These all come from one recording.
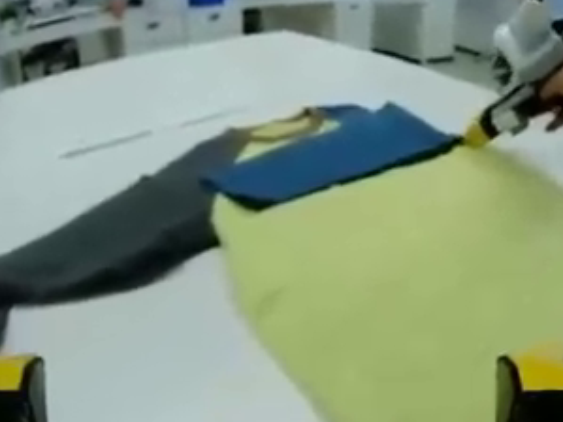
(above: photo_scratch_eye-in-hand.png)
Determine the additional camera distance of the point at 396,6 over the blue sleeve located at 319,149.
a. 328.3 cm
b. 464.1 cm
a
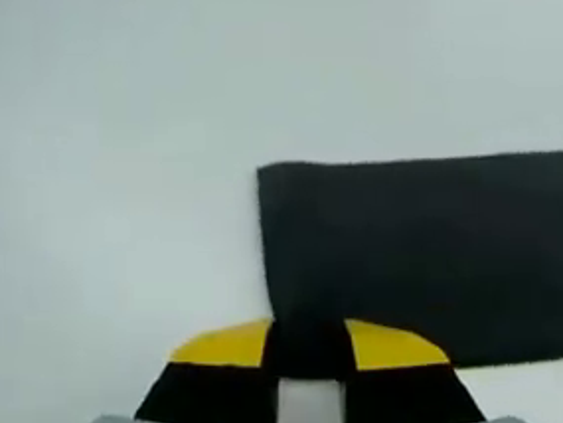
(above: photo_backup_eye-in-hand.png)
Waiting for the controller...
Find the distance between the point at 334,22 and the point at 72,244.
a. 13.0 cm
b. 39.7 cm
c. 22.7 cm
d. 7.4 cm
c
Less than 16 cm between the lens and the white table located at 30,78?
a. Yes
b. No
b
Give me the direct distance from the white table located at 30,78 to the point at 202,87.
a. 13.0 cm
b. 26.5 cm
a
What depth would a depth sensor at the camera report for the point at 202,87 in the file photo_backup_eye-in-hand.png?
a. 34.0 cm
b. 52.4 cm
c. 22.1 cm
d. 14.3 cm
c
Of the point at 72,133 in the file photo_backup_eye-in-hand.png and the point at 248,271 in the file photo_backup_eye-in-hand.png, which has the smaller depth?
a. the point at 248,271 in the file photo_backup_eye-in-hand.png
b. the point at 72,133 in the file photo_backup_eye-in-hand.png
a
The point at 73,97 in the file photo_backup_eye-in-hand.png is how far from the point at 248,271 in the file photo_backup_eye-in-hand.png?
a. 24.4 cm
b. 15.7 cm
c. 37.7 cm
b
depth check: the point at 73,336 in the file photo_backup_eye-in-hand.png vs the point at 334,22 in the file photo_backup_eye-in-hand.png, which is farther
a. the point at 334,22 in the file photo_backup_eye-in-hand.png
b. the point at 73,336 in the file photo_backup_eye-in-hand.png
a
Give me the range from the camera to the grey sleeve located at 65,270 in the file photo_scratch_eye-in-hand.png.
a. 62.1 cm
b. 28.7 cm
b
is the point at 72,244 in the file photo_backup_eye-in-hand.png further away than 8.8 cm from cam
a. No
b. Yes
b
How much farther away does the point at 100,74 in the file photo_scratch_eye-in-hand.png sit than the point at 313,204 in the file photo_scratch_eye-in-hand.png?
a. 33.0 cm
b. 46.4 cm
b
